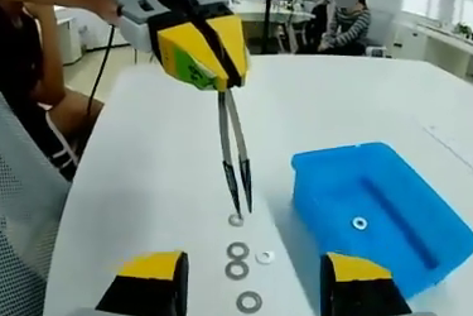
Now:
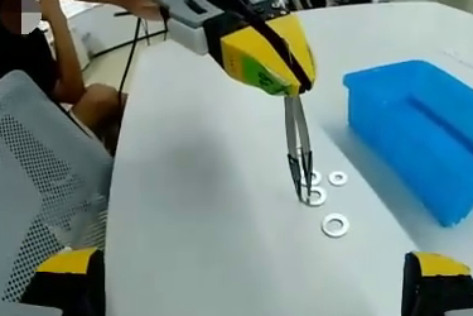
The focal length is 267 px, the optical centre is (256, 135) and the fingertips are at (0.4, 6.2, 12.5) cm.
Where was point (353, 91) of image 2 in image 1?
[300, 174]
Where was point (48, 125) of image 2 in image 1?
[13, 145]
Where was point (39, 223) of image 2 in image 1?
out of view
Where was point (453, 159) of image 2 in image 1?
[390, 255]
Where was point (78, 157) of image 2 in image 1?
[38, 179]
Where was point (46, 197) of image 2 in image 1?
[5, 212]
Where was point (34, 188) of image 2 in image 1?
out of view
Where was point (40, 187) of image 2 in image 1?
[1, 202]
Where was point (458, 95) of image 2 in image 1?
[411, 186]
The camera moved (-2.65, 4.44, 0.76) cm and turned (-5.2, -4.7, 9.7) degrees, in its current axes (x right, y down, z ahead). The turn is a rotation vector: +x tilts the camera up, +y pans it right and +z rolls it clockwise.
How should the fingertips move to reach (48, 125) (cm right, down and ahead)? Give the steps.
In image 1: (13, 145)
Lens distortion: too large to triangulate
Depth by eye ≈ 21.4 cm
Right of the camera ≈ -21.4 cm
Down from the camera ≈ -1.0 cm
From the fingertips = (right, down, depth) − fingertips = (-21.4, -1.0, 21.4) − (0.4, 6.2, 12.5) = (-21.8, -7.2, 8.9) cm
Would the fingertips close on that exact spot? no
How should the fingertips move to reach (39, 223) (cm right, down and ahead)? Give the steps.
In image 1: out of view, so can't triangulate
Depth by eye ≈ 16.8 cm
Right of the camera ≈ -19.1 cm
Down from the camera ≈ 7.7 cm
From the fingertips = (right, down, depth) − fingertips = (-19.1, 7.7, 16.8) − (0.4, 6.2, 12.5) = (-19.5, 1.5, 4.3) cm
Would the fingertips close on that exact spot? no
